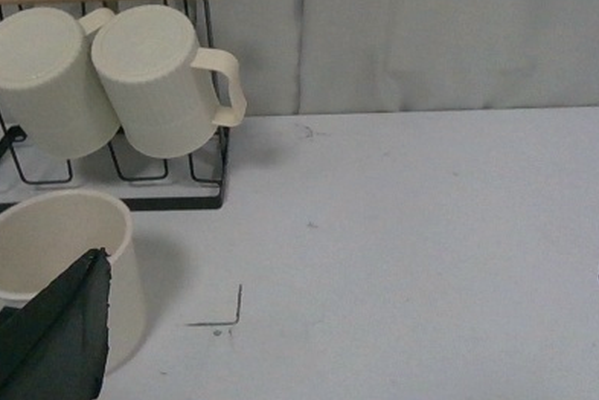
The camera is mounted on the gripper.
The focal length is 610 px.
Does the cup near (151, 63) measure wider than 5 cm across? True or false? True.
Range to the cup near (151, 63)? Roughly 420 mm.
